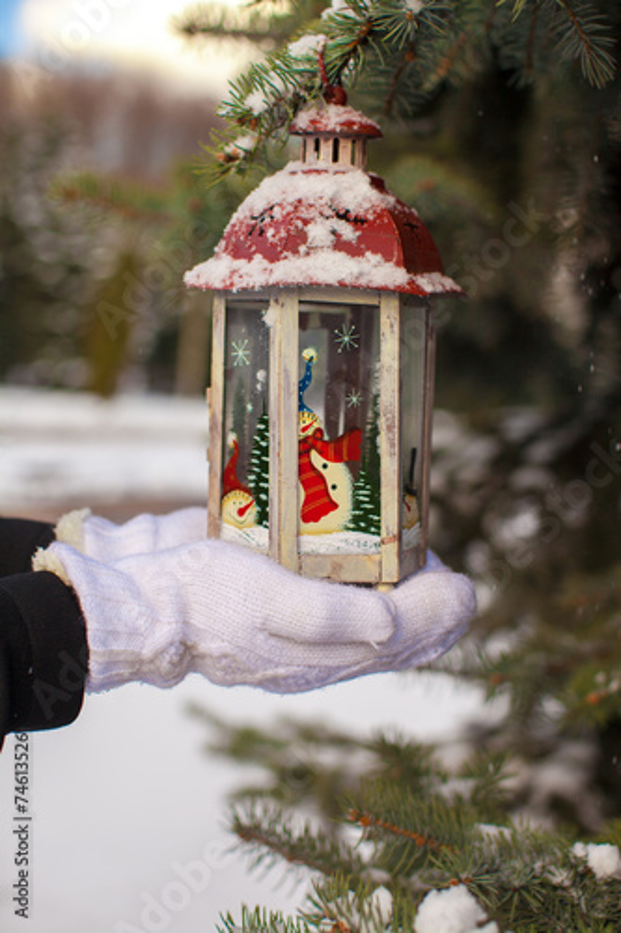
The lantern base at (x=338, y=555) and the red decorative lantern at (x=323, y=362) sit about eleven centimetres from each other.
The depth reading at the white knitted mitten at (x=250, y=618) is sixty-nine centimetres.
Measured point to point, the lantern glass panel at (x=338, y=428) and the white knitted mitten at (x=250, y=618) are twelve centimetres apart.
